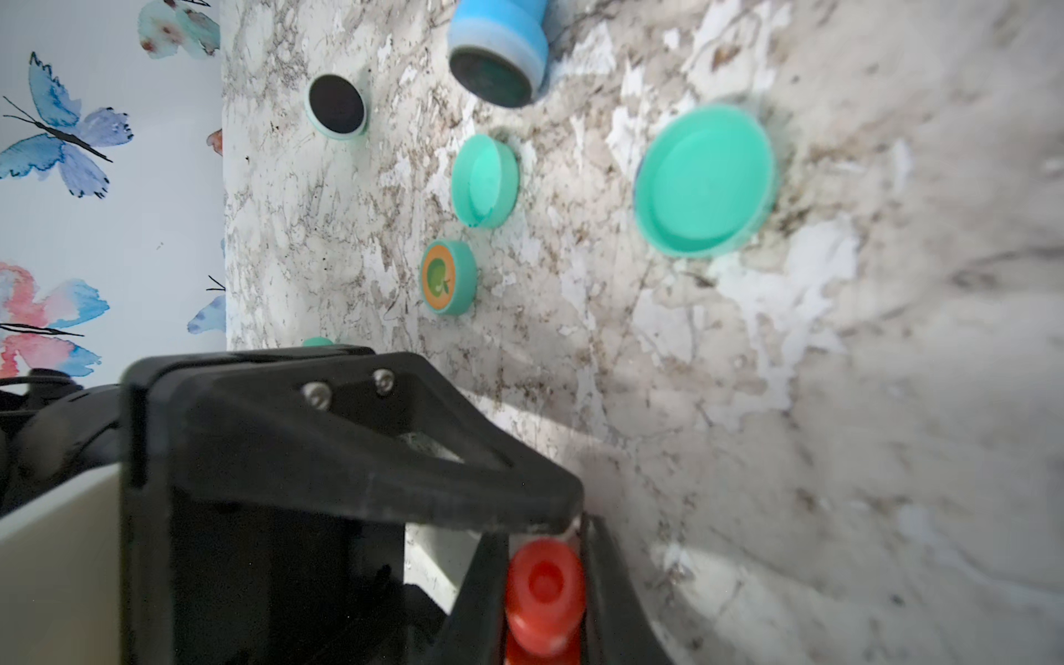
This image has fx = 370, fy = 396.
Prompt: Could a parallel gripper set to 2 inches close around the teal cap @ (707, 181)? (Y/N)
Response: Y

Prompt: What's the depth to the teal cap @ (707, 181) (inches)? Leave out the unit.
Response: 2.9

